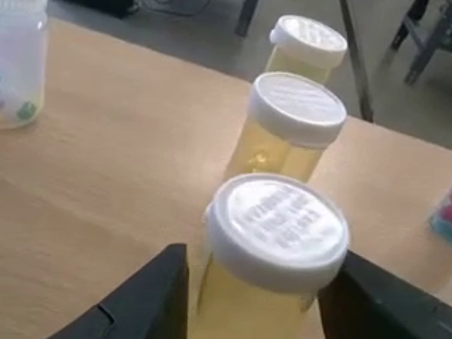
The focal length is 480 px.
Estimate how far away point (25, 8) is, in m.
0.158
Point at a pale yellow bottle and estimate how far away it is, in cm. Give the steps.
Location: (309, 43)
Edge pixels: (270, 41), (343, 57)
Size in pixels = √((343 - 270)² + (57 - 41)²) = 75 px
True size ≈ 2.6 cm
Depth = focal length × true size / size in pixels = 480 × 2.6 / 75 = 16.6 cm
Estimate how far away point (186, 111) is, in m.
0.227
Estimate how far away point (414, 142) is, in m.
0.267
